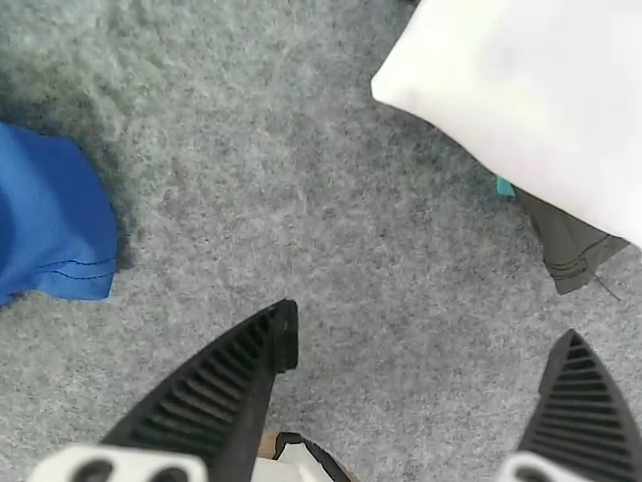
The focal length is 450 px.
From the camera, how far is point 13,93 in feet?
0.596

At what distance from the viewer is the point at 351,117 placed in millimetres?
187

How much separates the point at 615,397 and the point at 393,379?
0.474ft

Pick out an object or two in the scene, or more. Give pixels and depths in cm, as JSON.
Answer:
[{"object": "black shirt", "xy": [567, 246], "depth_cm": 16.0}]

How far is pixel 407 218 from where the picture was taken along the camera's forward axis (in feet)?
0.660

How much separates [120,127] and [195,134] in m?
0.030

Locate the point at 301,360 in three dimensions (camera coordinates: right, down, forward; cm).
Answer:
(-1.4, 5.9, 22.3)

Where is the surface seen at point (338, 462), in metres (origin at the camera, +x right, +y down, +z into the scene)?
(0.004, 0.118, 0.243)

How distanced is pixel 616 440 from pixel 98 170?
0.197 m

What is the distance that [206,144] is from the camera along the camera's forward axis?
18.9cm

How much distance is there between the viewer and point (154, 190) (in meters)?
0.195

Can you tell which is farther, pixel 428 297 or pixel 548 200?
pixel 428 297

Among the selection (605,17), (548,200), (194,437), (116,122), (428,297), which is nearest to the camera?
(194,437)

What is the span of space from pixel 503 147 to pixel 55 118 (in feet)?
0.565

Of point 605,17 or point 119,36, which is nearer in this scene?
point 605,17

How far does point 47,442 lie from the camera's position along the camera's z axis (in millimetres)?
235

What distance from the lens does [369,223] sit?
0.201 meters

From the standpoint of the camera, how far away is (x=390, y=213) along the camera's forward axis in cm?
20.0
